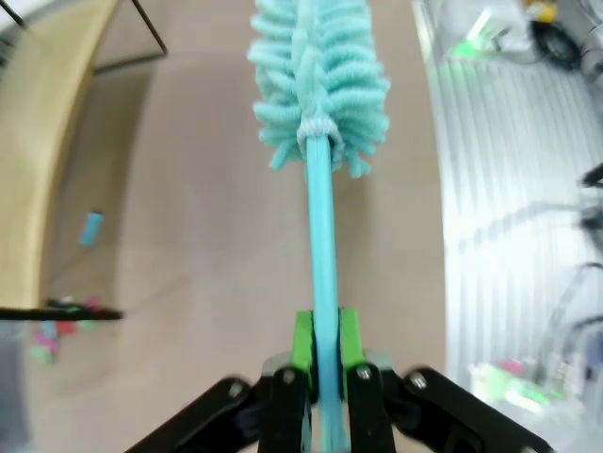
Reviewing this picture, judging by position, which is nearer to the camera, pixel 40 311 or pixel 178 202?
pixel 40 311

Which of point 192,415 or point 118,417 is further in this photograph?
point 118,417

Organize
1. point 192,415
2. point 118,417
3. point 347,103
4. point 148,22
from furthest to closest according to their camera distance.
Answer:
point 148,22, point 118,417, point 347,103, point 192,415

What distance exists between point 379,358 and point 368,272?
10.66 inches

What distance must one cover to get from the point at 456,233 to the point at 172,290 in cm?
43.3

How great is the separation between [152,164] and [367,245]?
301 millimetres

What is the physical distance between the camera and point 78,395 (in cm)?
36.6

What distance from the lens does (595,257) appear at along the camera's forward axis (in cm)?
48.8

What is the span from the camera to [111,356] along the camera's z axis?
37.6 cm

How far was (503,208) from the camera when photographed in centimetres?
52.5

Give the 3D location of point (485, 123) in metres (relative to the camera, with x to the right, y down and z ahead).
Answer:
(0.338, -0.205, 0.560)

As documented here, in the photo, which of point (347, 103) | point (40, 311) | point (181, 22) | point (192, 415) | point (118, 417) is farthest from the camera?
point (181, 22)

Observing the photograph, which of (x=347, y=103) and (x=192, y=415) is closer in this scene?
(x=192, y=415)

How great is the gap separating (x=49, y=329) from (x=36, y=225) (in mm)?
241

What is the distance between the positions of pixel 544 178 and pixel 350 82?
587mm

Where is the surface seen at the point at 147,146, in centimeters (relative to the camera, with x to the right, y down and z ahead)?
(-22.1, -11.9, 43.2)

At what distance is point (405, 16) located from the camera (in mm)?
457

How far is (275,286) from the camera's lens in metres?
0.38

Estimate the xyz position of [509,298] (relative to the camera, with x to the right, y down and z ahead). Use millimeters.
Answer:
(337, 110, 491)

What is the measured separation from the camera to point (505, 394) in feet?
1.43

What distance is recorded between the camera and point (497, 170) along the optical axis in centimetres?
54.0

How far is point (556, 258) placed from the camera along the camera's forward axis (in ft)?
1.63

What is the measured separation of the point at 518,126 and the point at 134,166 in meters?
0.67
